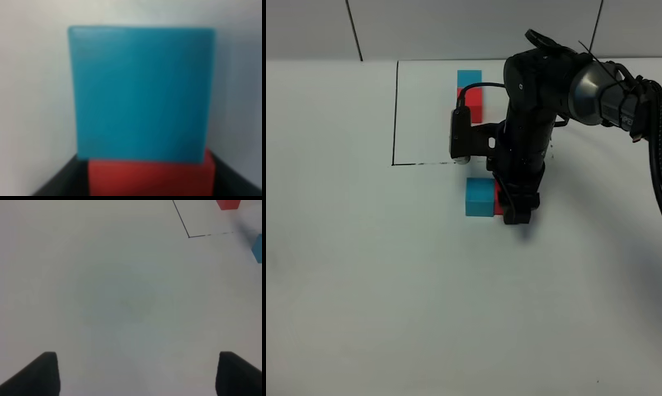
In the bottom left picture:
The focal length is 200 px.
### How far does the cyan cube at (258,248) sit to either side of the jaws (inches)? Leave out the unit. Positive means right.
11

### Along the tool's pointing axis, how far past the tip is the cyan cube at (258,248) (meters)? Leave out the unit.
0.35

